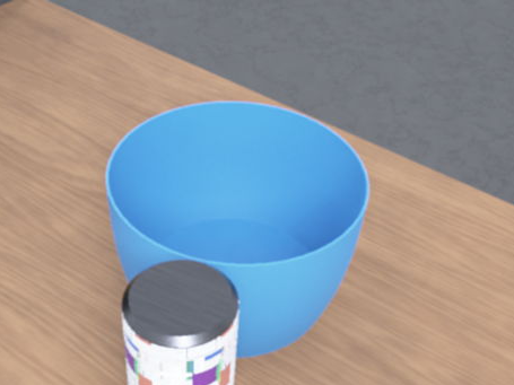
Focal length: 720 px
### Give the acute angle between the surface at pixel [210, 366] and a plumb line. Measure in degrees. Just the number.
0

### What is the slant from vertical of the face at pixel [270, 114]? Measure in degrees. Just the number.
1

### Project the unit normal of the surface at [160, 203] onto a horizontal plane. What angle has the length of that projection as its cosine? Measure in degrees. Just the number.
13

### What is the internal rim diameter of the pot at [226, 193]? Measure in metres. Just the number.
0.18

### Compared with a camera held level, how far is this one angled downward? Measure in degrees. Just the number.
40

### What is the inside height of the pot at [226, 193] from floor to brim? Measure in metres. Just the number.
0.11

